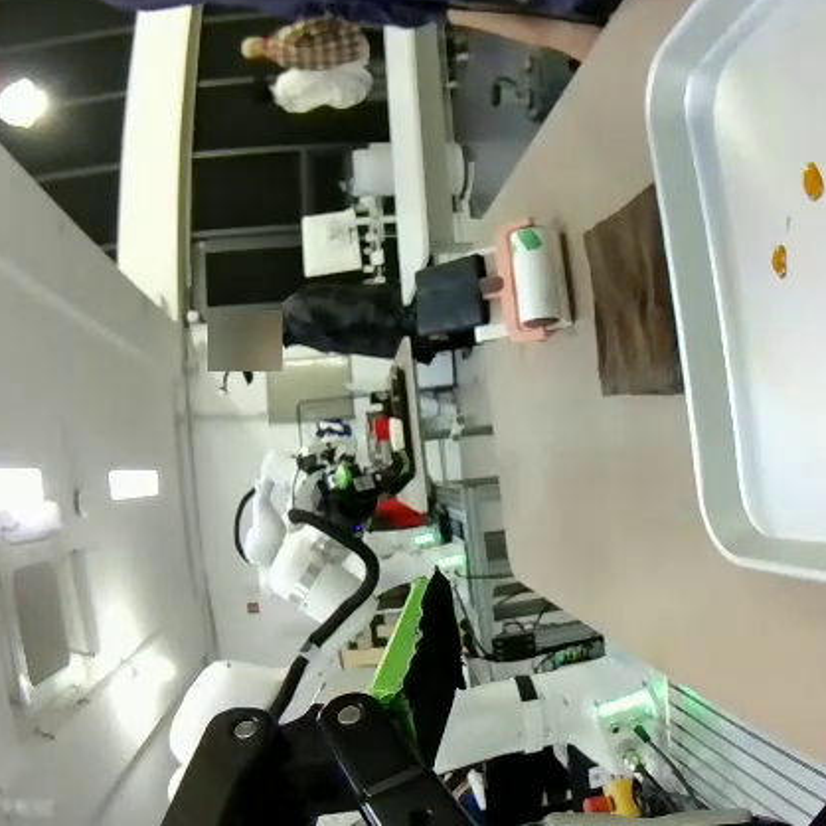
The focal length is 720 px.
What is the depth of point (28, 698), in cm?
229.8
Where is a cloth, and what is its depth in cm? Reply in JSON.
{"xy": [637, 330], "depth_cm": 58.8}
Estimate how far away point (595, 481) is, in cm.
75.2
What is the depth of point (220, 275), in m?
6.084
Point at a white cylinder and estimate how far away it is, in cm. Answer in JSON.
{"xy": [536, 251], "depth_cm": 75.9}
